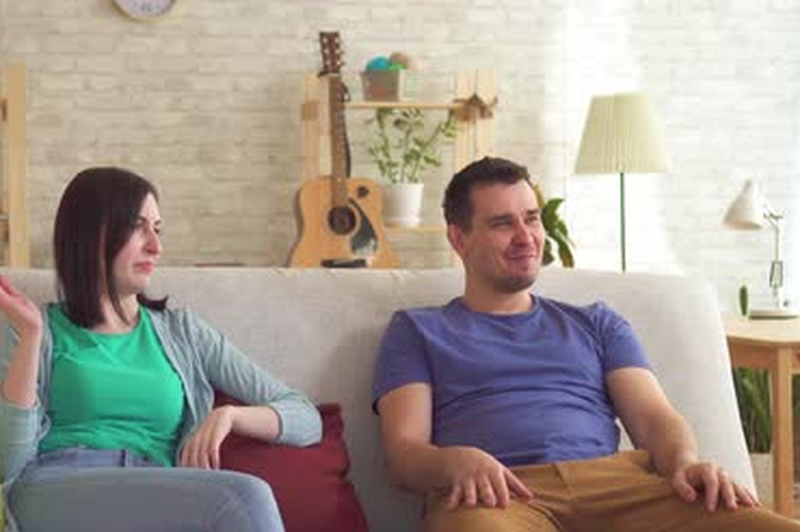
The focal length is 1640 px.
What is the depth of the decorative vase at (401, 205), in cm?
605.1
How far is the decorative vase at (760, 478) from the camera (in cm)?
544.5
